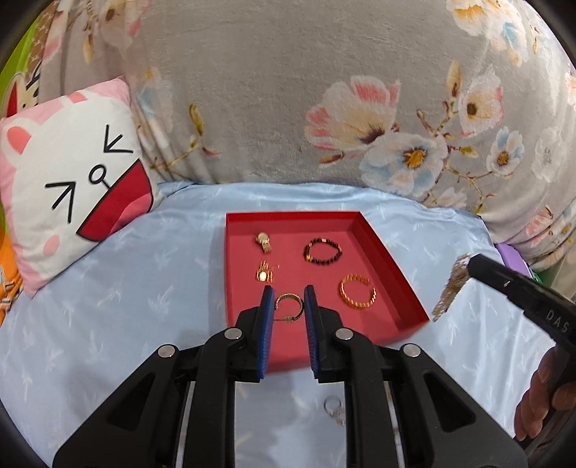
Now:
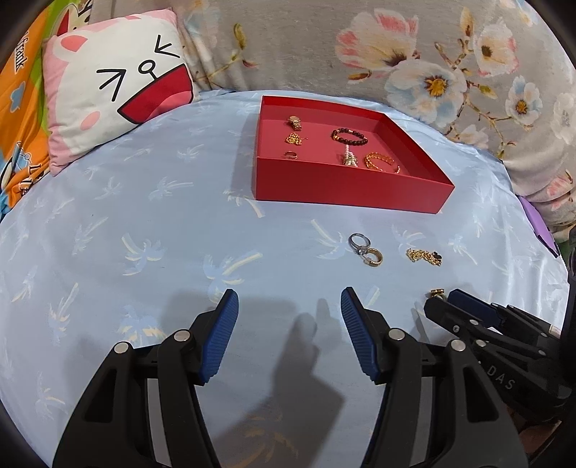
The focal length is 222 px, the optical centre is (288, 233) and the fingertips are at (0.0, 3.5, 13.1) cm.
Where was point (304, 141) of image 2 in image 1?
[275, 272]
